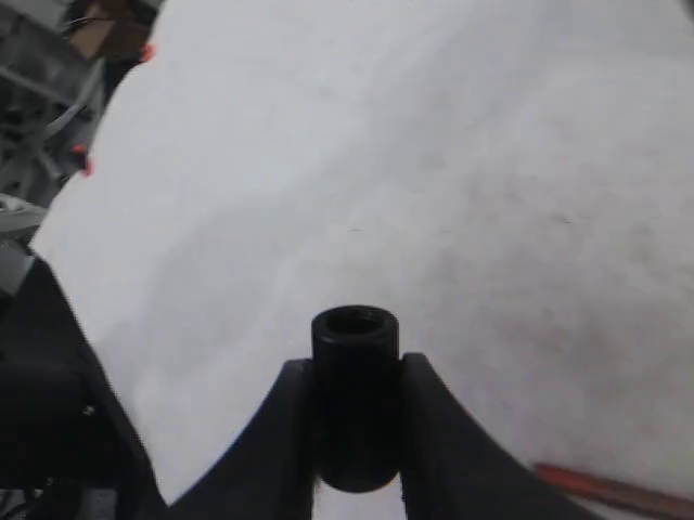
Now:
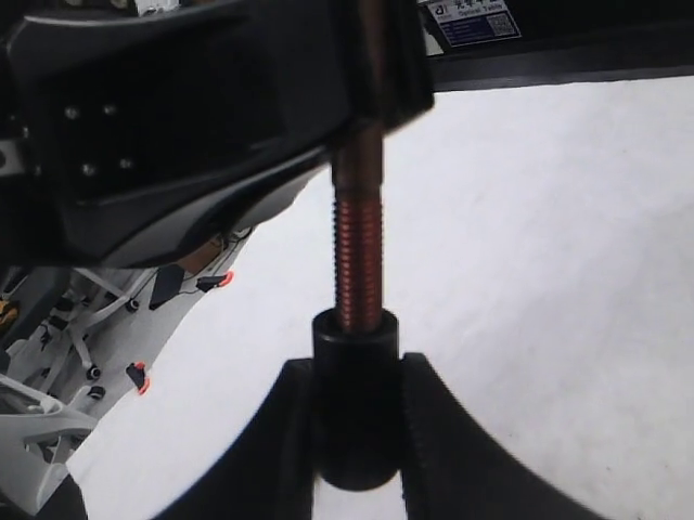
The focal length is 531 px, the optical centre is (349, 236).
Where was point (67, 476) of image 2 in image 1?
[35, 258]
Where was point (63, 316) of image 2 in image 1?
[17, 129]
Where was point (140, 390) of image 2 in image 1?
[85, 172]
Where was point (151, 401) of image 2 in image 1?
[96, 181]
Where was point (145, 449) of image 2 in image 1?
[98, 224]
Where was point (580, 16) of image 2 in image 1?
out of view
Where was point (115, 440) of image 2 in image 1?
[70, 220]
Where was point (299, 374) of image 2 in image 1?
on the gripper
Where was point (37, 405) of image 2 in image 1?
[3, 206]
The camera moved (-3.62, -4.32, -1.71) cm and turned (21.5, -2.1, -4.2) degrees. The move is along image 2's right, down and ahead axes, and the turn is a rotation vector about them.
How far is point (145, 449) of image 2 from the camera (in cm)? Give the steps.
In image 1: (98, 224)
Lens distortion: small
Without the rotation = (98, 224) rotated by (-21.5, 2.1, 4.2) degrees = (102, 410)
Parallax in x = 102 - 145 = -43 px
Pixels from centre = 102 - 349 = -247 px
Depth = (focal length * move right - pixels from centre * move ahead) / parallax = (531 * (-3.62) - (-247) * (-1.71)) / (-43) = (-1922.22 - 422.37) / (-43) = -2344.59 / (-43) = 54.5 cm
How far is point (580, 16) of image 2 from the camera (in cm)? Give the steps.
In image 1: out of view, so can't triangulate
Depth: about 56.2 cm
